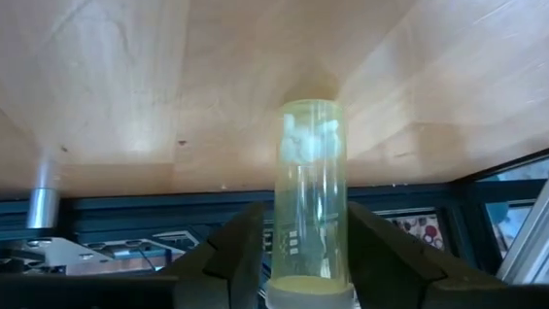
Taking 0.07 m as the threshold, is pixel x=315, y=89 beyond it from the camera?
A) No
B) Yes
B) Yes
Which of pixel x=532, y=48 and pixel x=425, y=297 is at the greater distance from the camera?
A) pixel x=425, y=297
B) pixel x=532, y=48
B) pixel x=532, y=48
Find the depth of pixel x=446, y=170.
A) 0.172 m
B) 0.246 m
B) 0.246 m
